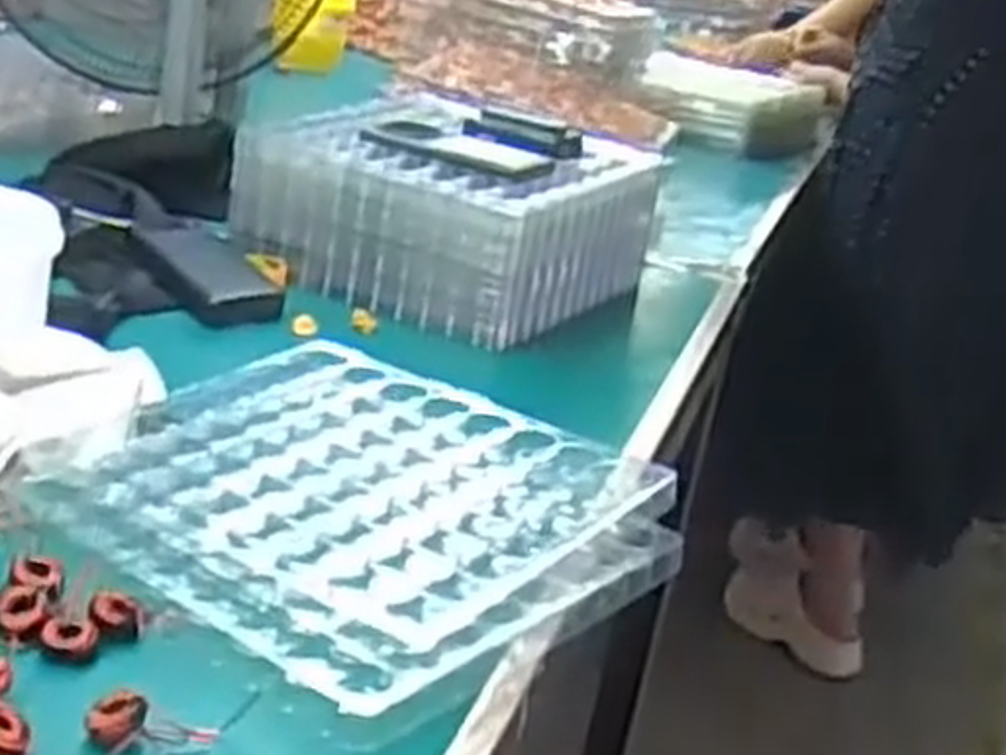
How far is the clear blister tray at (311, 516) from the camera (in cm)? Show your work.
Endpoints: (23, 491), (679, 541)
True size ≈ 39.3 cm
Apparent size = sqrt((679 - 23)^2 + (541 - 491)^2) = 658 px
Focal length ≈ 1440 px
Distance from the camera = focal length * true size / apparent size = 1440 * 39.3 / 658 = 86.0 cm
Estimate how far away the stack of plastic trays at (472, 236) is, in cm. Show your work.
Endpoints: (235, 161), (643, 267)
True size ≈ 39.1 cm
Apparent size = sqrt((643 - 235)^2 + (267 - 161)^2) = 422 px
Distance from the camera = focal length * true size / apparent size = 1440 * 39.1 / 422 = 133.4 cm
